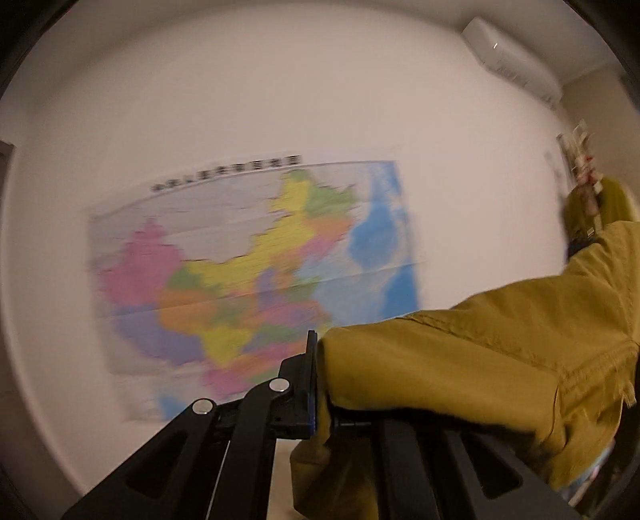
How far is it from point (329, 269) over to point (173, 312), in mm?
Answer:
Roughly 433 mm in a straight line.
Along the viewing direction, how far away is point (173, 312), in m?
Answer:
The camera is 0.57 m from point (173, 312).
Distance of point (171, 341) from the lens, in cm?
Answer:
Depth: 57 cm.
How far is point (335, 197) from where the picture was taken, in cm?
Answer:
About 59 cm.
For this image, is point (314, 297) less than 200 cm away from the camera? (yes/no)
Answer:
Yes.
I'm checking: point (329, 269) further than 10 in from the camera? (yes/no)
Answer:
Yes.
